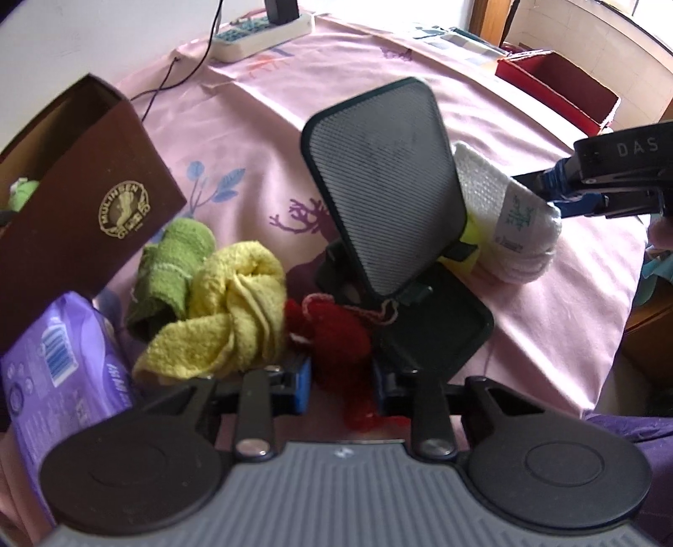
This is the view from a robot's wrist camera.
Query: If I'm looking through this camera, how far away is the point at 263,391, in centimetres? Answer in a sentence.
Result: Looking through the camera, the point at 263,391 is about 8.4 cm away.
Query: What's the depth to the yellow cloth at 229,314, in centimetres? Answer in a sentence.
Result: Looking through the camera, the yellow cloth at 229,314 is about 15.3 cm away.
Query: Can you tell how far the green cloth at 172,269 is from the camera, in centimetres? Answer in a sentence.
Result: Measured from the camera, the green cloth at 172,269 is 15.4 cm away.
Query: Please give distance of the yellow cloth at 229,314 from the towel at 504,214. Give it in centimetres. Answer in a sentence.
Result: As the crow flies, the yellow cloth at 229,314 to the towel at 504,214 is 15.8 cm.
